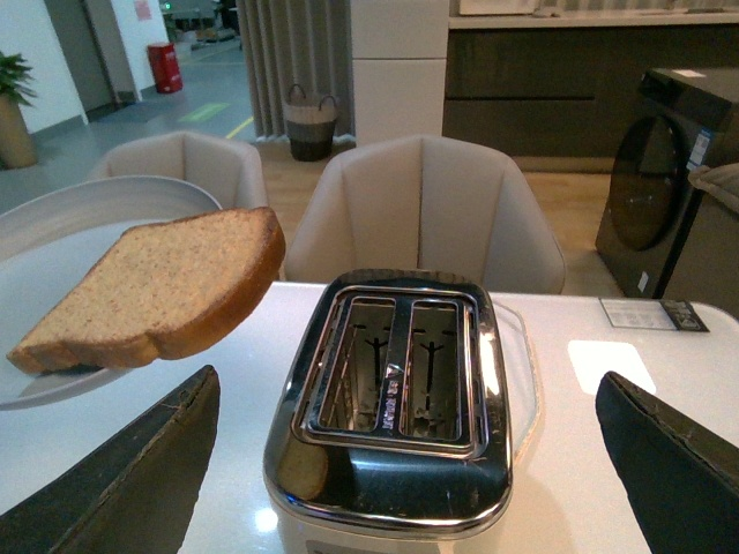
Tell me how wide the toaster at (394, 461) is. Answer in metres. 0.151 metres
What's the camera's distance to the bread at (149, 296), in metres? 0.238 metres
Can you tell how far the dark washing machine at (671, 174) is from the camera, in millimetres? 1682 millimetres
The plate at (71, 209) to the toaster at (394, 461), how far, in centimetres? 30.5 centimetres
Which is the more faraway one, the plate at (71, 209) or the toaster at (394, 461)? The plate
